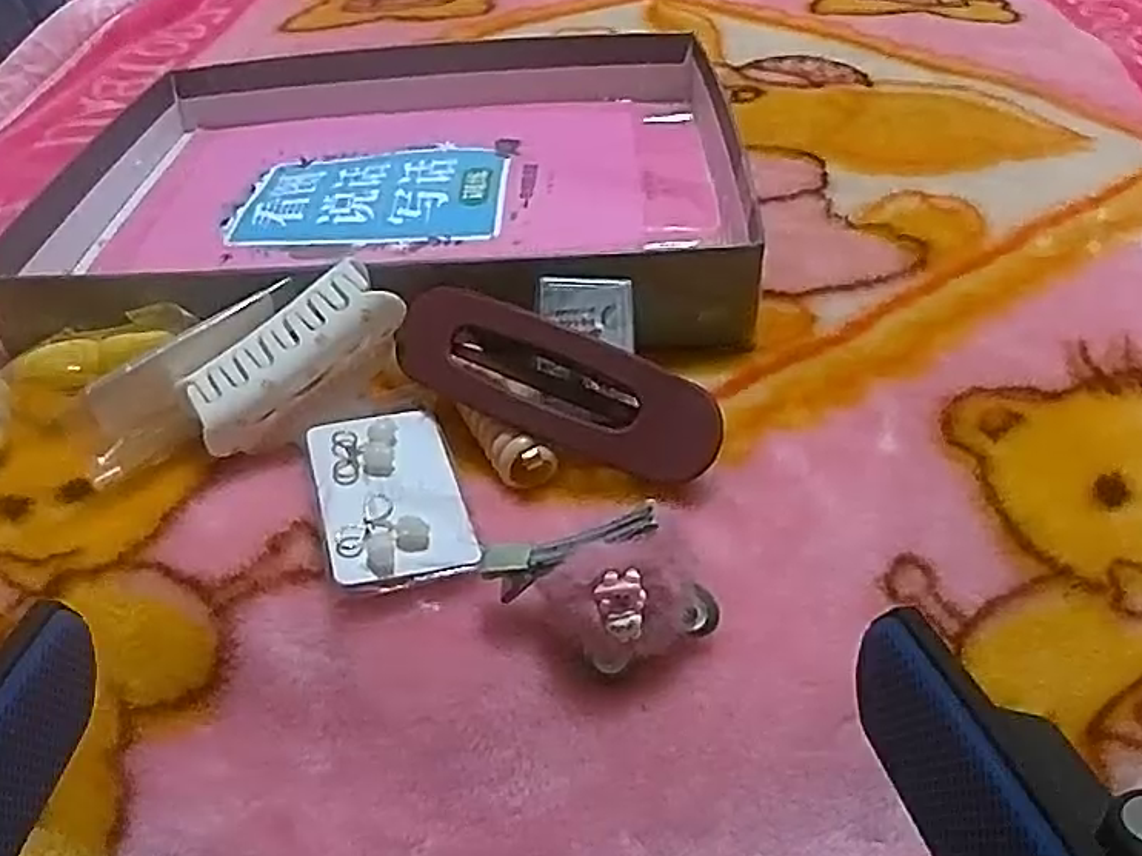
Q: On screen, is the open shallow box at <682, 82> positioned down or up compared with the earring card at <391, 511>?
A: up
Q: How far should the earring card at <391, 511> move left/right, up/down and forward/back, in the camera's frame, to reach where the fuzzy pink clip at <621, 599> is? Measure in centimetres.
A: right 5.7 cm, down 1.4 cm, back 4.5 cm
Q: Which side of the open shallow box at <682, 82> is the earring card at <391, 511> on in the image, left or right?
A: left
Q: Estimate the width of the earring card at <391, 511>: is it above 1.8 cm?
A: yes
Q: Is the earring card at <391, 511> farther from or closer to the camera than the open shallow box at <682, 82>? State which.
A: closer
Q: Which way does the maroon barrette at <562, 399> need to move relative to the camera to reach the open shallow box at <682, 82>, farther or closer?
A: farther
